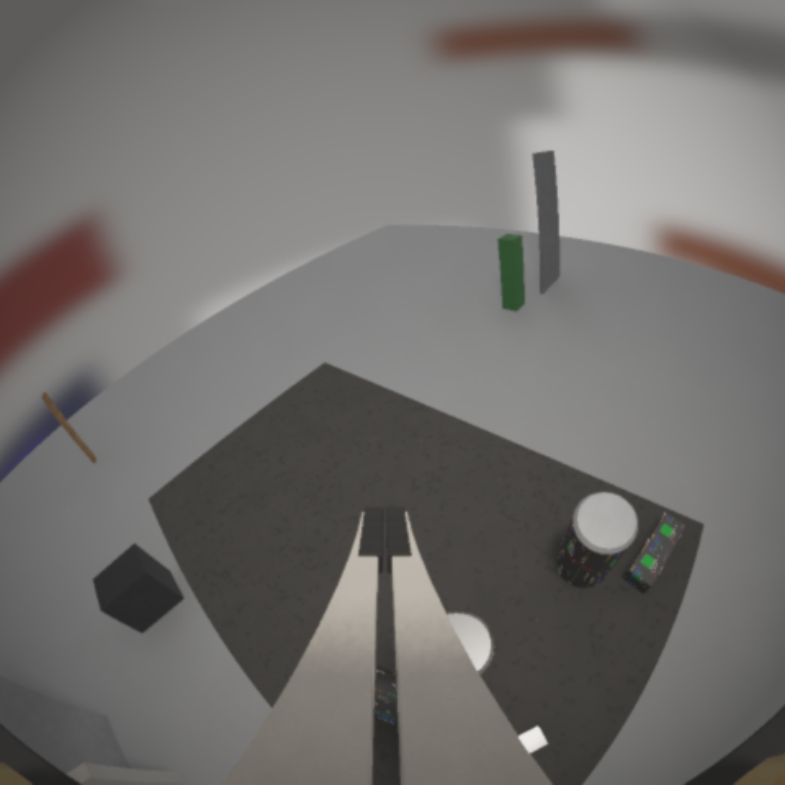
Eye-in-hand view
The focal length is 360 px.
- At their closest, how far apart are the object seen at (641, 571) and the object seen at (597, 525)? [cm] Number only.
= 2.0
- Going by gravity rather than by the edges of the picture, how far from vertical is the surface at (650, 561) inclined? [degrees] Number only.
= 89
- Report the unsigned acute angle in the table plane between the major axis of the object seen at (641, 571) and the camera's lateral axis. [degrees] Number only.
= 36
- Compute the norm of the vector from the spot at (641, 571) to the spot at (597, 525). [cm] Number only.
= 11.8
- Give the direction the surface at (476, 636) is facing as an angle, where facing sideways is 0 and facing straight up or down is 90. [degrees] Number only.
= 90
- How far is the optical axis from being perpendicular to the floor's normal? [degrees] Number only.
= 38
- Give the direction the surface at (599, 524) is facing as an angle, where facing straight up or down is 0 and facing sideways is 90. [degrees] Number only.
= 0
